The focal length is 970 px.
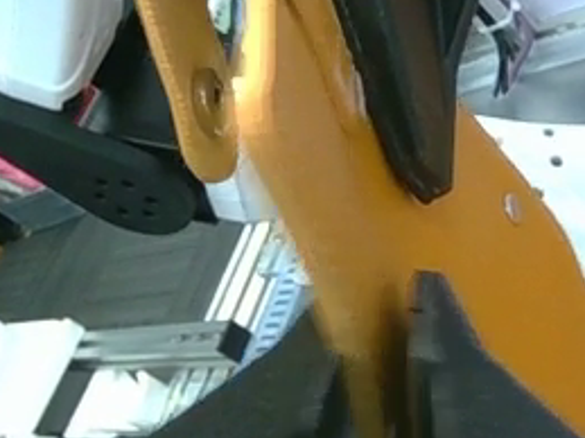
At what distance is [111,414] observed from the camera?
94.6 cm

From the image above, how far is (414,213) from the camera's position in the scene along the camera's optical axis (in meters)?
0.156

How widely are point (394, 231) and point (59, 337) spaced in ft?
3.040

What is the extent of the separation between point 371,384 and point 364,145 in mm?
44

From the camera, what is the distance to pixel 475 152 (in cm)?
18.3

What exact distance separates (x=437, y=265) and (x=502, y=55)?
667mm

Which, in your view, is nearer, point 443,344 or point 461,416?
point 461,416

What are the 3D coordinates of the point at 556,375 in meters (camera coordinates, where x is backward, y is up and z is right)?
(-0.177, -0.029, 0.049)

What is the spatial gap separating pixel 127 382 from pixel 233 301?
0.135 m

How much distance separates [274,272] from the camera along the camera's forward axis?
883mm

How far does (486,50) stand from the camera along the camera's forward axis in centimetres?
81.1

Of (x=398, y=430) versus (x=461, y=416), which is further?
(x=398, y=430)

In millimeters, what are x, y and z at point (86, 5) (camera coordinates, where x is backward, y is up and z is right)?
(-397, 85, -80)

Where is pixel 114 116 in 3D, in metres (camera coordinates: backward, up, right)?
(-0.445, 0.046, -0.077)

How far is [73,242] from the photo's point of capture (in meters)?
3.624

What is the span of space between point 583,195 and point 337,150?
1.002 feet

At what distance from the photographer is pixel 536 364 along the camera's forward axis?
0.569 ft

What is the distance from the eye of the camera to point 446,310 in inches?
4.78

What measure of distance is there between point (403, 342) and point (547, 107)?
2.104ft

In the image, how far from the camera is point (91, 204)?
1.558 feet
